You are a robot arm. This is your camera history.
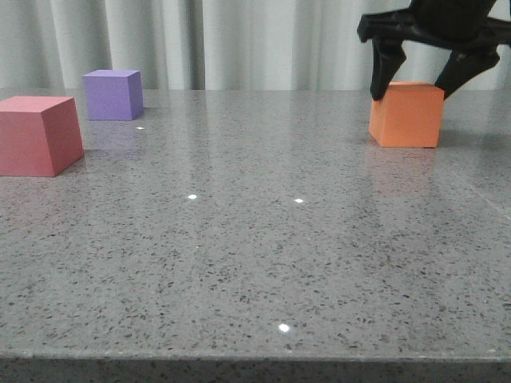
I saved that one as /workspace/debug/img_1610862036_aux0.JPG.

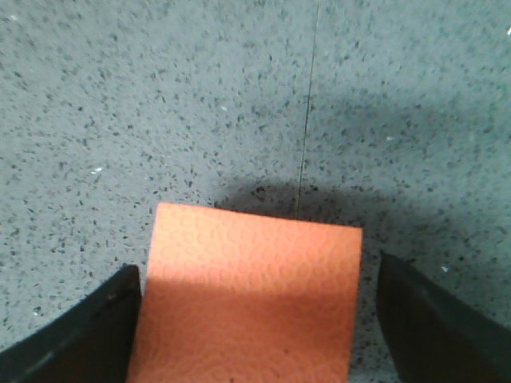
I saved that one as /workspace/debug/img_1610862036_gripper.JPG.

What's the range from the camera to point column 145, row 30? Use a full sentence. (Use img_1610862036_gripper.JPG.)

The z-distance from the camera to point column 145, row 30 is 19.8 centimeters.

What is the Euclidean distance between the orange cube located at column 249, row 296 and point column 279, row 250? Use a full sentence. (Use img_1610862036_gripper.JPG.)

Going straight from the orange cube located at column 249, row 296 to point column 279, row 250 covers 1.5 centimeters.

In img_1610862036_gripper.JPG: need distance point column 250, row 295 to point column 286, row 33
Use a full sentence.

The direct distance between point column 250, row 295 and point column 286, row 33 works out to 13.5 centimeters.

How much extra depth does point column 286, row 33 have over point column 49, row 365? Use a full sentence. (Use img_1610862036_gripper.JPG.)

From the viewpoint, point column 286, row 33 is farther than point column 49, row 365 by approximately 12.6 centimeters.

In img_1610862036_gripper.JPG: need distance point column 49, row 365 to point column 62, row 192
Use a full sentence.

The distance separating point column 49, row 365 and point column 62, row 192 is roughly 13.1 centimeters.

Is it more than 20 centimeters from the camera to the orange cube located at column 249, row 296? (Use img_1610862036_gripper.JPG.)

No.

